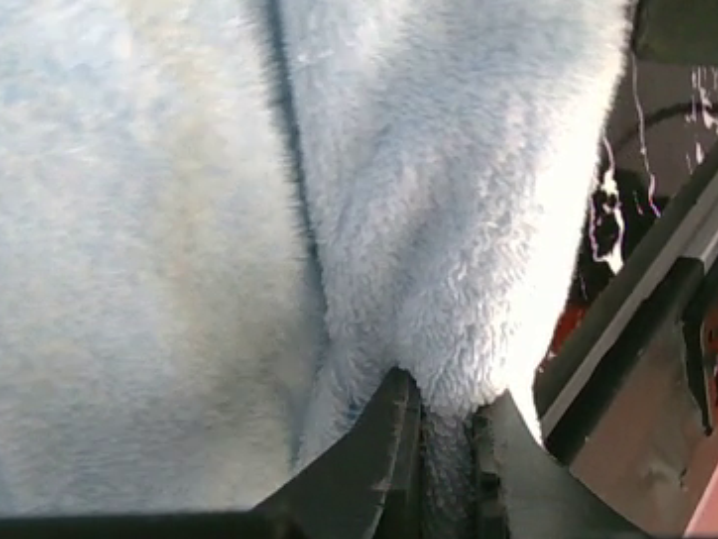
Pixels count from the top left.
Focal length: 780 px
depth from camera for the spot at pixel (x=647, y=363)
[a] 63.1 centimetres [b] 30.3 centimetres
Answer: b
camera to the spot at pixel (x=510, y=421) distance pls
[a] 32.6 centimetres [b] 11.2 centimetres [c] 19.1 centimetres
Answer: b
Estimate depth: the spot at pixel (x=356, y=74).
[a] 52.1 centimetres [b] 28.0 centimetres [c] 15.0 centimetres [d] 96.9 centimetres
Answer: c
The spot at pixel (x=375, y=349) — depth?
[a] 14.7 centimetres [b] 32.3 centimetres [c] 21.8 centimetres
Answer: a
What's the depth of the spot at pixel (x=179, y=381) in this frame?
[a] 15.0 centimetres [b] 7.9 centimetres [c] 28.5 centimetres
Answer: a
